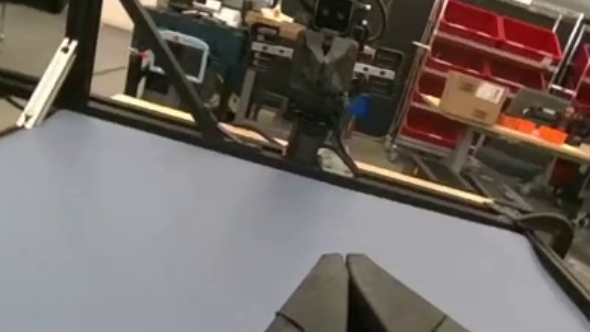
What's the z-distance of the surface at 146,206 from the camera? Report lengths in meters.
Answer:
Roughly 0.515 meters.
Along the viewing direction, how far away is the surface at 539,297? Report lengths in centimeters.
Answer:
I'd say 56.4 centimeters.
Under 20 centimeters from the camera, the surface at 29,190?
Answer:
no
